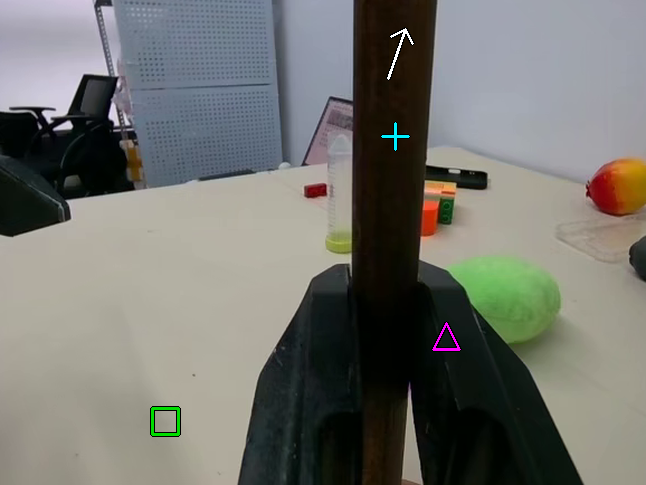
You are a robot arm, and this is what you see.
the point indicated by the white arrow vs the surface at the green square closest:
The point indicated by the white arrow.
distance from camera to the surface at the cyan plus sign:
69mm.
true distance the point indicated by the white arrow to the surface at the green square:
258mm.
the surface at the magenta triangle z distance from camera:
68mm.
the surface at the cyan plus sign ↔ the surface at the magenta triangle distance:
32mm.
